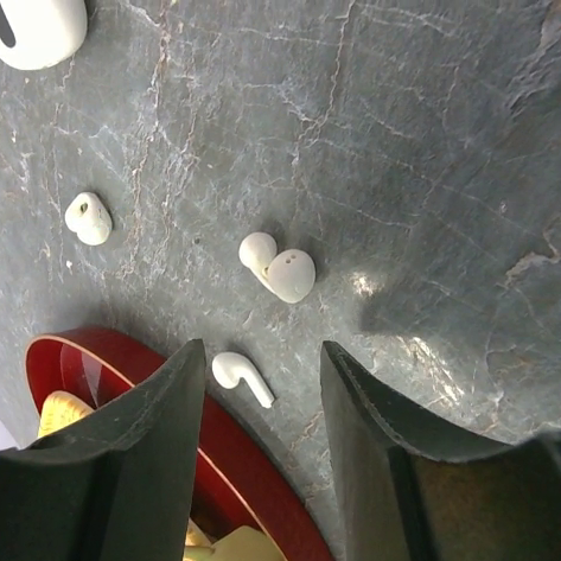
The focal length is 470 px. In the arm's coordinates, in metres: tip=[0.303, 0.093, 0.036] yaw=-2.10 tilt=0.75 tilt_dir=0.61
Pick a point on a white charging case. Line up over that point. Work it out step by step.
White charging case: at (32, 34)
Going straight down, the gripper lands at: (309, 314)
Gap right in the image ≈ -0.104 m
Gap up in the image ≈ 0.085 m
Image right, in the arm's axes = (cos(yaw), sin(yaw)) = (cos(-2.10), sin(-2.10)) = (-0.505, -0.863)
Image up, in the arm's axes = (-sin(yaw), cos(yaw)) = (0.863, -0.505)
Move = gap right * image right + gap up * image up = -0.104 * (-0.505, -0.863) + 0.085 * (0.863, -0.505) = (0.126, 0.047) m
Target = tip + move = (0.303, 0.093) + (0.126, 0.047) = (0.429, 0.140) m
Distance to move = sqrt(0.126^2 + 0.047^2) = 0.134 m
Lined up before moving (within 0.02 m)? 0.134 >= 0.02, so no
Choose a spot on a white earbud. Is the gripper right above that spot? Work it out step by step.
White earbud: at (230, 367)
Going straight down, the gripper lands at: (309, 314)
Gap right in the image ≈ -0.034 m
Gap up in the image ≈ -0.039 m
Image right, in the arm's axes = (cos(yaw), sin(yaw)) = (cos(-2.10), sin(-2.10)) = (-0.505, -0.863)
Image up, in the arm's axes = (-sin(yaw), cos(yaw)) = (0.863, -0.505)
Move = gap right * image right + gap up * image up = -0.034 * (-0.505, -0.863) + (-0.039) * (0.863, -0.505) = (-0.016, 0.049) m
Target = tip + move = (0.303, 0.093) + (-0.016, 0.049) = (0.287, 0.142) m
Distance to move = sqrt((-0.016)^2 + 0.049^2) = 0.052 m
Lined up (within 0.02 m)? 0.052 >= 0.02, so no
